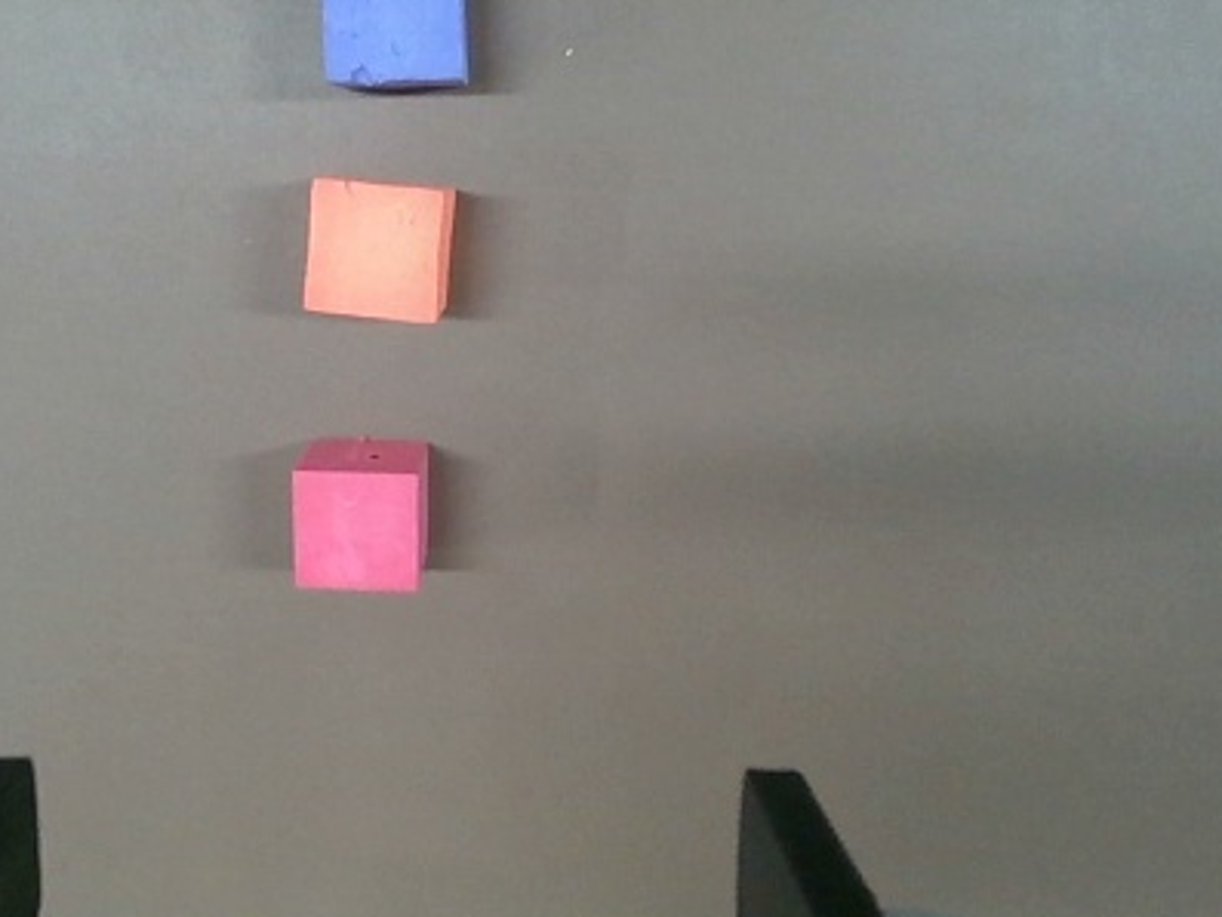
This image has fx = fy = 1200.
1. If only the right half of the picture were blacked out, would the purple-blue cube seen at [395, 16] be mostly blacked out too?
No.
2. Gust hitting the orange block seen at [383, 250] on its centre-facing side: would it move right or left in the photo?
Left.
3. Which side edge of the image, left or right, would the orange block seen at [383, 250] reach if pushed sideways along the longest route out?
Right.
